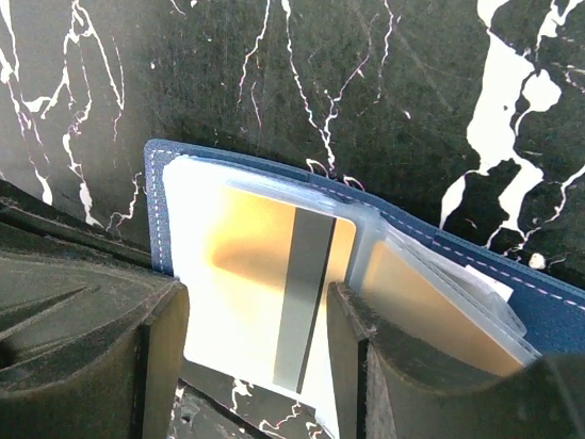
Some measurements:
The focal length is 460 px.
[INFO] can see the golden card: Yes
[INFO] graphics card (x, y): Not in frame
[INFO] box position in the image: No box in view
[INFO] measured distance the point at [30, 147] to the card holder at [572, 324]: 9.3 in
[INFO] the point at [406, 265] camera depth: 5.1 in
